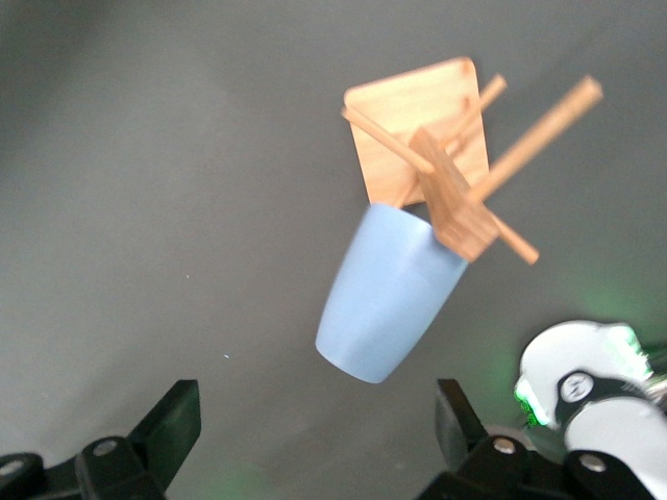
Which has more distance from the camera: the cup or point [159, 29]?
point [159, 29]
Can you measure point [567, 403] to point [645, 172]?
31.1 centimeters
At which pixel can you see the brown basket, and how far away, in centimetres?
brown basket not visible
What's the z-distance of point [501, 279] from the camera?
59.2 centimeters
